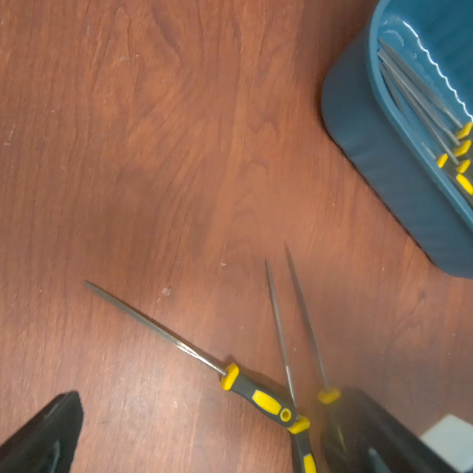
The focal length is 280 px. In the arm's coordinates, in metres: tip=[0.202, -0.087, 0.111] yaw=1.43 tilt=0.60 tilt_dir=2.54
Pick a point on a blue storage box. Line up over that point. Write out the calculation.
Blue storage box: at (471, 37)
Going straight down, the gripper lands at: (169, 326)
Gap right in the picture ≈ 0.253 m
Gap up in the picture ≈ 0.224 m
Picture right, in the arm's axes = (cos(yaw), sin(yaw)) = (cos(1.43), sin(1.43)) = (0.140, 0.990)
Picture up, in the arm's axes = (-sin(yaw), cos(yaw)) = (-0.990, 0.140)
Move = gap right * picture right + gap up * picture up = 0.253 * (0.140, 0.990) + 0.224 * (-0.990, 0.140) = (-0.186, 0.282) m
Target = tip + move = (0.202, -0.087) + (-0.186, 0.282) = (0.016, 0.195) m
Length of the move = sqrt((-0.186)^2 + 0.282^2) = 0.338 m
Already lined up (within 0.02 m)? 0.338 >= 0.02, so no
